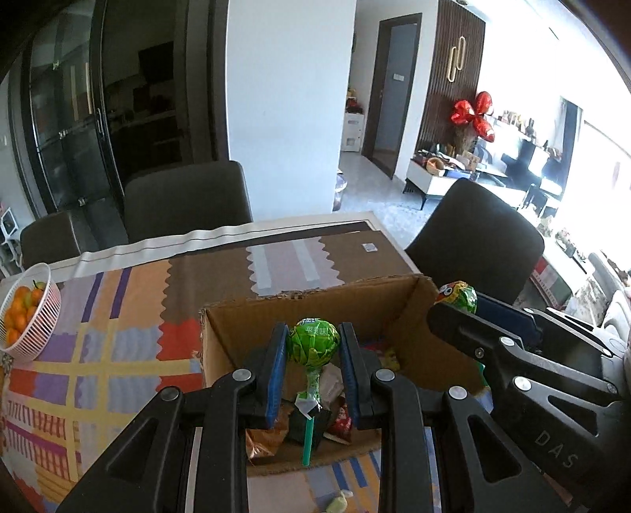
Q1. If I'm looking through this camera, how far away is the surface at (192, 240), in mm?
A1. 502

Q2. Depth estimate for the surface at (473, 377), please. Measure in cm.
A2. 17.9

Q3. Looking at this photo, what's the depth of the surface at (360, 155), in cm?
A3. 327.1

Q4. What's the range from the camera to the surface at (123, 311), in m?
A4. 0.348

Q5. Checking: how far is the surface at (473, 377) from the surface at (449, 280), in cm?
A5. 59.7

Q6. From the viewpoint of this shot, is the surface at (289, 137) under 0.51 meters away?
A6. No.

